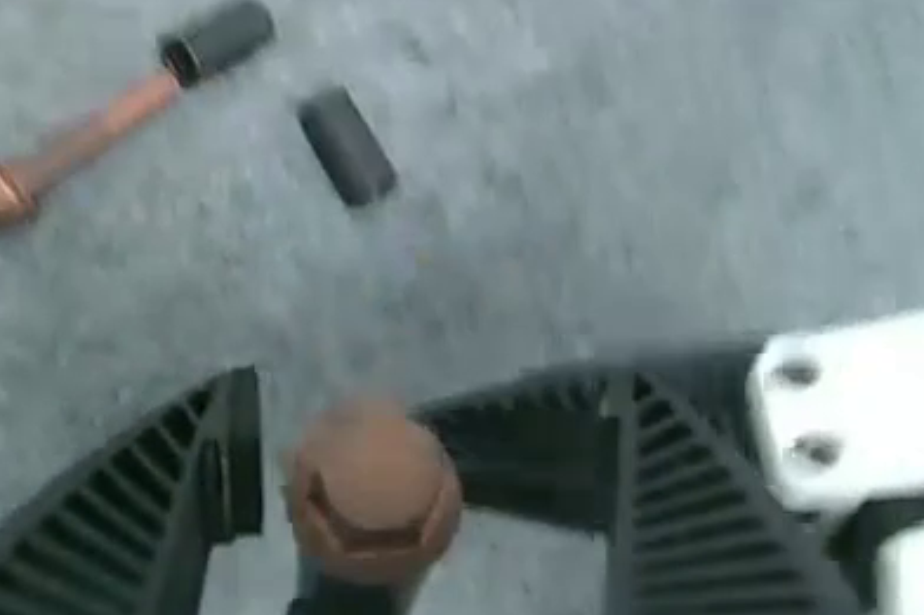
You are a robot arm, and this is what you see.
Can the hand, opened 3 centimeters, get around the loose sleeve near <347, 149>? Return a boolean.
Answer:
true
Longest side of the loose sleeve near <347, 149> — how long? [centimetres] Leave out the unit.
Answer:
3.9
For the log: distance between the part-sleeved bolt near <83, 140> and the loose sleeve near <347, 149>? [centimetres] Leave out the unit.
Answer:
7.9
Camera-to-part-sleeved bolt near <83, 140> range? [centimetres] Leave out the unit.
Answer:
30.1
